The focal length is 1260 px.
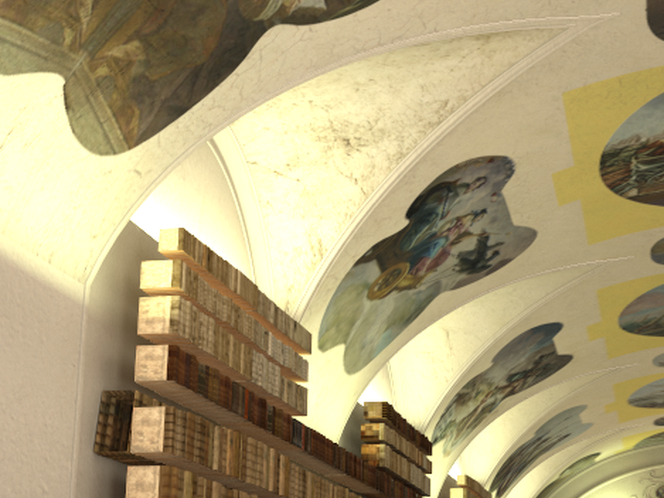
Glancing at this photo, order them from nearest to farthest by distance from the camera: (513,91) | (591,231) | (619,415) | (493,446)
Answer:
(513,91) < (591,231) < (493,446) < (619,415)

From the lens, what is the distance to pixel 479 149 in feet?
45.4

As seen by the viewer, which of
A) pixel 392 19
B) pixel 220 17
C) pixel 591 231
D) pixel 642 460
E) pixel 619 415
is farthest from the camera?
pixel 642 460

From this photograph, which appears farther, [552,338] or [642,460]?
[642,460]

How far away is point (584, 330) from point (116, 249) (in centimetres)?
1375

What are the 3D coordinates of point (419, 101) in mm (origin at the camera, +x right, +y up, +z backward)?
(891, 1487, -12766)

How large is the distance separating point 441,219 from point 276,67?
16.8 ft

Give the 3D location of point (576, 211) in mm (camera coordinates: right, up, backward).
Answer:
(3284, 504, -16735)

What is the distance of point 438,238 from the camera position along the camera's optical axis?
50.9 ft

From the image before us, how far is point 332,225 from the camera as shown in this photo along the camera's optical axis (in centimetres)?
1376

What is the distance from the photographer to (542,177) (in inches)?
601

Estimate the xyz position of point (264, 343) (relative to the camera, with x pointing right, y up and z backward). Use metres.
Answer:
(-0.65, -0.91, -12.18)

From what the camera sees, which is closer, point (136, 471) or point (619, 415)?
point (136, 471)

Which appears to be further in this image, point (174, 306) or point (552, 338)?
point (552, 338)

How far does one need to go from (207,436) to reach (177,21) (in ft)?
11.3

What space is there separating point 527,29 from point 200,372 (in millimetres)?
4457

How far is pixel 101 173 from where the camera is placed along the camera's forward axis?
9.41m

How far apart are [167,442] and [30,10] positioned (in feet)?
11.4

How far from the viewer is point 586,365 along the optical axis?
2531cm

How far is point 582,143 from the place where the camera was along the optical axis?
14643 mm

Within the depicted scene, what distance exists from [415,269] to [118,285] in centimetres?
608

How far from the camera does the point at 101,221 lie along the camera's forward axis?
9663 millimetres

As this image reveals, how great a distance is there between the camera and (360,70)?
12.1 meters
